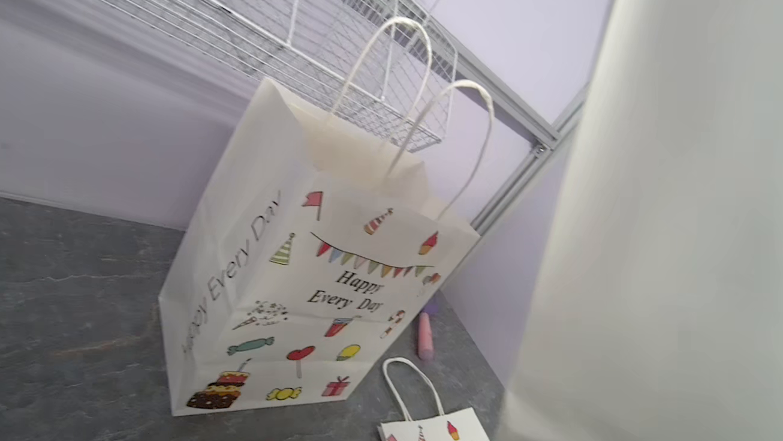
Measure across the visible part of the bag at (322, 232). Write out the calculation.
Physical span: about 24.6 cm
Endpoints: (212, 175), (434, 290)
Apparent span = sqrt((434 - 212)^2 + (290 - 175)^2) = 250 px
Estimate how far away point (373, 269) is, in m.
0.372
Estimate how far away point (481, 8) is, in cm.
57.7
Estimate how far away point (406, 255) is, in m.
0.381
